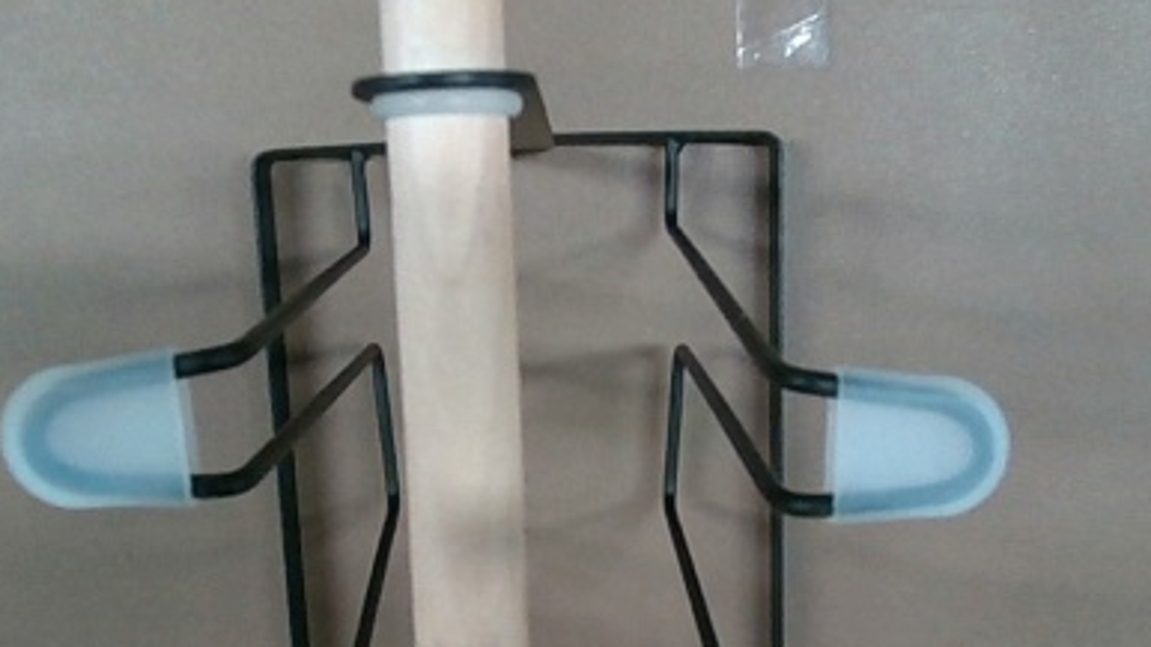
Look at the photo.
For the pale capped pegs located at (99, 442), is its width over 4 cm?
No.
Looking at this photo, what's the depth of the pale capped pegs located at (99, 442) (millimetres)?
About 145 mm from the camera.
